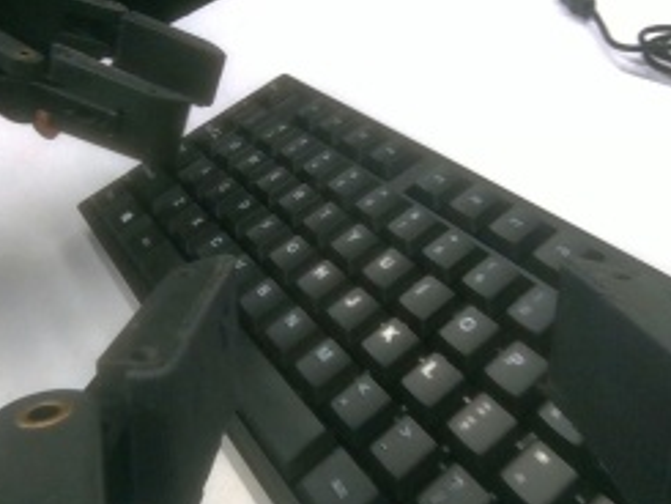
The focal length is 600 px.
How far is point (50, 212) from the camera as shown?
31.6 cm

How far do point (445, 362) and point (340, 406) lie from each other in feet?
0.106

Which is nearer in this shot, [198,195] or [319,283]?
[319,283]

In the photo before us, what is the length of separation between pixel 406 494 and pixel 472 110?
0.647ft

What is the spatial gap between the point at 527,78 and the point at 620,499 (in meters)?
0.220

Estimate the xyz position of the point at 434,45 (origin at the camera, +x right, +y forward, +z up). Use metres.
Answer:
(0.057, 0.344, 0.119)

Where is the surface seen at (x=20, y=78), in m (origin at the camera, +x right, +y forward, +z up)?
(-0.090, 0.171, 0.050)

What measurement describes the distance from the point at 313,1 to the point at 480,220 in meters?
0.288

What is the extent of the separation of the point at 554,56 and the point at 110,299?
24.8cm

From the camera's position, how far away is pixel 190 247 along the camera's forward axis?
0.240 metres

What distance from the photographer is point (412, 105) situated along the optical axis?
12.08 inches

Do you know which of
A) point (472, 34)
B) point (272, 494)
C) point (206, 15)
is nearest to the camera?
point (272, 494)

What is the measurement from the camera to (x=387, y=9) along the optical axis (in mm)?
391

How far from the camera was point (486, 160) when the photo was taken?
262 millimetres

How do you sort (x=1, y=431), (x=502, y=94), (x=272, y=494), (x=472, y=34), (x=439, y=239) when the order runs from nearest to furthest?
(x=1, y=431) → (x=272, y=494) → (x=439, y=239) → (x=502, y=94) → (x=472, y=34)

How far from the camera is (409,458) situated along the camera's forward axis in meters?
0.154

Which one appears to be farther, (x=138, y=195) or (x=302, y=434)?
(x=138, y=195)

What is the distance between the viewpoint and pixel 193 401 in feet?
0.246

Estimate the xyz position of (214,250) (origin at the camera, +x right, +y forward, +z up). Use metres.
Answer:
(-0.047, 0.234, 0.001)

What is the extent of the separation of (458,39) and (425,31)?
25 mm

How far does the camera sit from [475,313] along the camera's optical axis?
17.9 cm

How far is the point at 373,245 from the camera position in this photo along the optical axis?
8.31 inches

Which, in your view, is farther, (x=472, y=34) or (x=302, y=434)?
(x=472, y=34)
